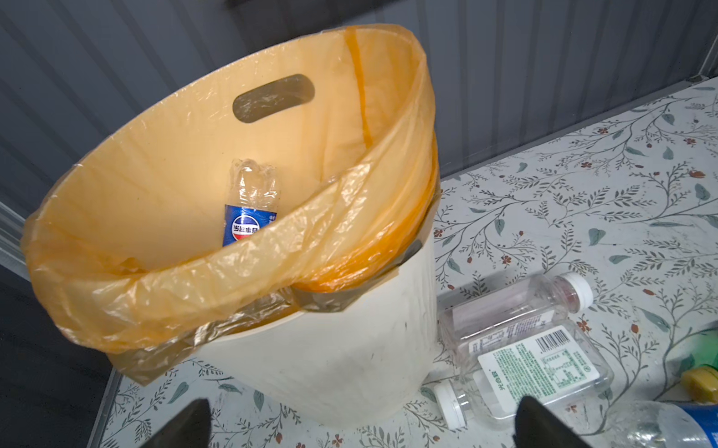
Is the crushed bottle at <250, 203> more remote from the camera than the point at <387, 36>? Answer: yes
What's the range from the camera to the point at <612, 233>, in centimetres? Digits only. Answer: 40
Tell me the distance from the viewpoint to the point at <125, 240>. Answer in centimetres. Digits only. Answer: 25
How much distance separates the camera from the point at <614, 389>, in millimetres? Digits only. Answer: 293
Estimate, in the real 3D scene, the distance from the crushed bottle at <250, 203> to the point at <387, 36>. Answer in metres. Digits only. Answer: 0.19
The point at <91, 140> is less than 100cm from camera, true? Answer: yes
